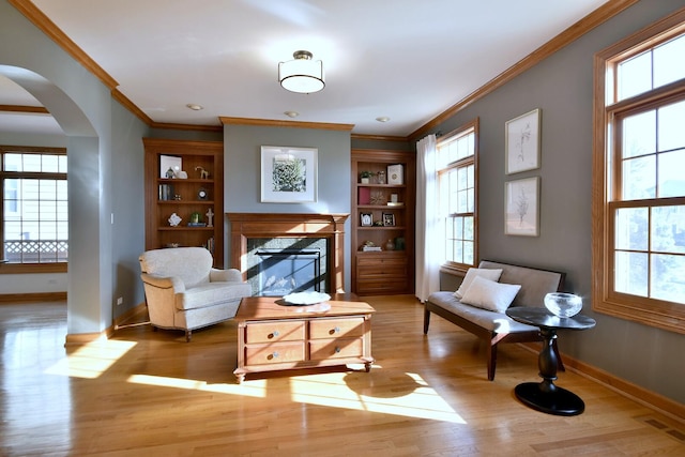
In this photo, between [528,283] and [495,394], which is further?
[528,283]

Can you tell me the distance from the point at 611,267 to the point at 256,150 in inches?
172

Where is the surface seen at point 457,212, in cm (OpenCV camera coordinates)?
(158, -22, 457)

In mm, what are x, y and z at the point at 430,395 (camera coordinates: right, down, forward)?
(617, 1167, 2320)

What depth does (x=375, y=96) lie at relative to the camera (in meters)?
4.07

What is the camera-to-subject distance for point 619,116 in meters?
2.42

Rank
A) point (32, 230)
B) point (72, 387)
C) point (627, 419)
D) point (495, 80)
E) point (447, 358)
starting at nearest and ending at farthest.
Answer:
point (627, 419)
point (72, 387)
point (447, 358)
point (495, 80)
point (32, 230)

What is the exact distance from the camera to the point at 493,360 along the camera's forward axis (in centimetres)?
254

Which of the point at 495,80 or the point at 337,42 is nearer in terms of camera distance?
the point at 337,42

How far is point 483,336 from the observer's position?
2.67 metres

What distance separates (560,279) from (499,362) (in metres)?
0.88

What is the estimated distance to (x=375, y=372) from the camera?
105 inches

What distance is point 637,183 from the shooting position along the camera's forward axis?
233 cm

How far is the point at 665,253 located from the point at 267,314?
109 inches

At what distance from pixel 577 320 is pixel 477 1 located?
229 cm

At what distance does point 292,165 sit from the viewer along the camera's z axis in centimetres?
504

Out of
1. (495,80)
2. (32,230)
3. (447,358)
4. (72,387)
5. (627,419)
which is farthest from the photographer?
(32,230)

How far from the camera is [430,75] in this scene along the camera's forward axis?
3.51 metres

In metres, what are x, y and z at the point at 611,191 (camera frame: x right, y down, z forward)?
(1.99, -0.28, 2.45)

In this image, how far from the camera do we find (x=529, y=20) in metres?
2.56

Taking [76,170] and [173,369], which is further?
[76,170]

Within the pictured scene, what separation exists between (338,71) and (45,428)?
3555mm

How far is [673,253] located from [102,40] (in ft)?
14.8
